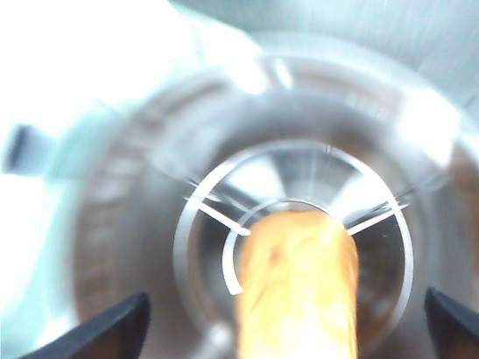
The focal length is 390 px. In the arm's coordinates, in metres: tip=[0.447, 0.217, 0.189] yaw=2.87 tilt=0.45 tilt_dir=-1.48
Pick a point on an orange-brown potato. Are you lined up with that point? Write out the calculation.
Orange-brown potato: at (298, 316)
Where the gripper would land: (295, 297)
Error right in the picture ≈ 0.002 m
Error up in the picture ≈ -0.006 m
Picture right, in the arm's axes = (cos(yaw), sin(yaw)) = (cos(2.87), sin(2.87)) = (-0.963, 0.268)
Picture up, in the arm's axes = (-sin(yaw), cos(yaw)) = (-0.268, -0.963)
Move = error right × picture right + error up × picture up = 0.002 × (-0.963, 0.268) + (-0.006) × (-0.268, -0.963) = (0.000, 0.006) m
Target = tip + move = (0.447, 0.217) + (0.000, 0.006) = (0.447, 0.223) m
Distance to move = √(0.000² + 0.006²) = 0.006 m
Lined up (within 0.02 m)? 0.006 < 0.02, so yes
